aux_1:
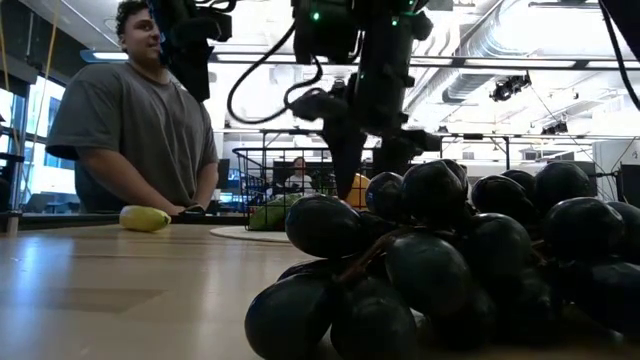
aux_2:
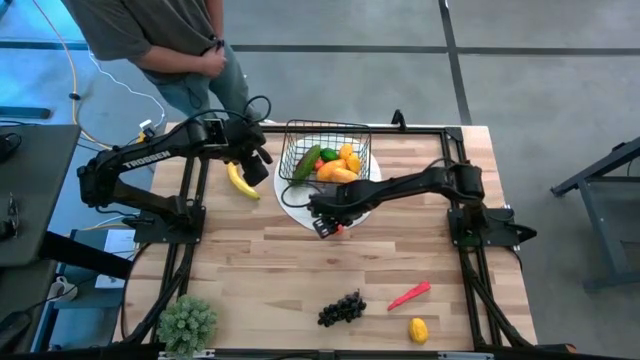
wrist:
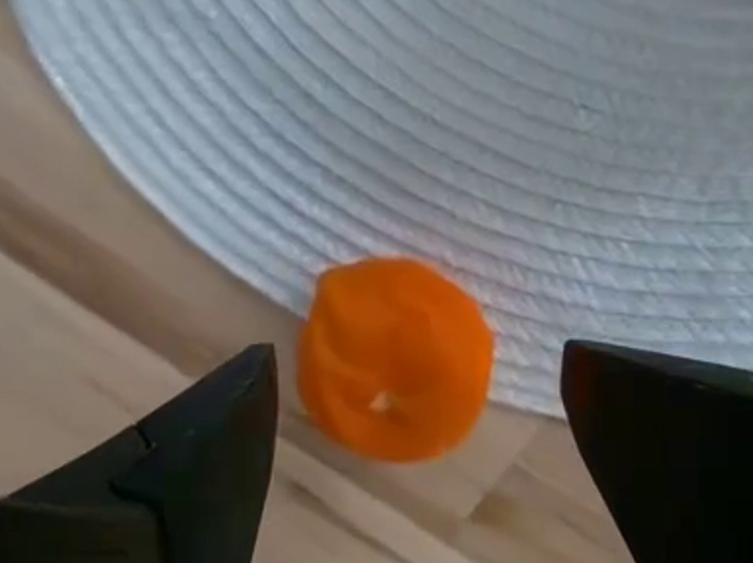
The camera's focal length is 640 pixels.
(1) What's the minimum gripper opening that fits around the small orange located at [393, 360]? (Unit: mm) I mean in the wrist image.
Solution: 41 millimetres
